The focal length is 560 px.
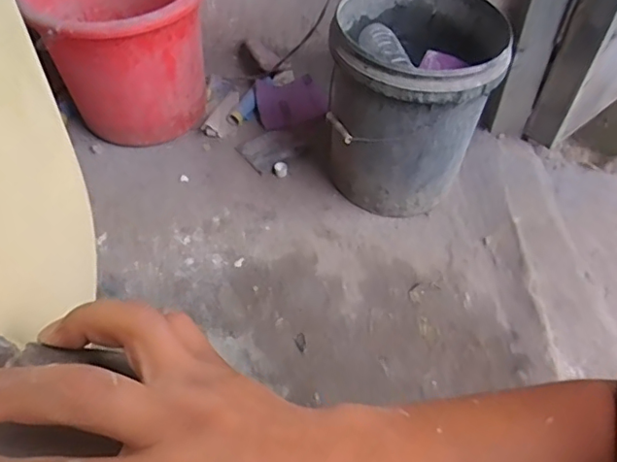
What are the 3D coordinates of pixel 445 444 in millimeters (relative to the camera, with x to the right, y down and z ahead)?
(64, 99, 260)

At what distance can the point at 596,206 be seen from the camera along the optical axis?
121.3 cm

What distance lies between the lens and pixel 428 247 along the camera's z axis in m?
1.089

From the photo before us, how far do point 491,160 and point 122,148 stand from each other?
0.844 meters

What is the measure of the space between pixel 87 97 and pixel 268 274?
1.795 ft

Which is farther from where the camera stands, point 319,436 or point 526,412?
point 526,412

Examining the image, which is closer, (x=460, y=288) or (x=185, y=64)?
(x=460, y=288)

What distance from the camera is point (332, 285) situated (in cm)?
104.6

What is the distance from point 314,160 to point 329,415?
3.466 ft

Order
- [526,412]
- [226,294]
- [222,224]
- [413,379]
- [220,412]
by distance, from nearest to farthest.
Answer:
[220,412] → [526,412] → [413,379] → [226,294] → [222,224]

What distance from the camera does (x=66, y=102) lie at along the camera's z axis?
129.3 centimetres

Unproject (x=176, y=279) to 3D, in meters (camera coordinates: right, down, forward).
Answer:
(-0.246, 0.089, 1.055)

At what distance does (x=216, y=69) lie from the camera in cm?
156.8

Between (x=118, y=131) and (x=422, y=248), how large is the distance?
0.714 metres

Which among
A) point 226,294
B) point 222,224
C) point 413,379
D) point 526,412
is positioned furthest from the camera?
point 222,224

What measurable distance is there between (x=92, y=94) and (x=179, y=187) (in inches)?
10.21

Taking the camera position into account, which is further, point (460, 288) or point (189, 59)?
point (189, 59)

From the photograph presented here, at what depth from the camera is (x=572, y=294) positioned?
3.364ft

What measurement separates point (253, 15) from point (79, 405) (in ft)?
4.557

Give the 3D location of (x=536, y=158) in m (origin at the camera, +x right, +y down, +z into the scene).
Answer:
(0.544, -0.173, 1.302)

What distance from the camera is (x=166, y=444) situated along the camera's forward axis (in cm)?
20.3

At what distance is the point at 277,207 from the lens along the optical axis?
1178mm

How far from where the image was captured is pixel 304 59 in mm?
1504
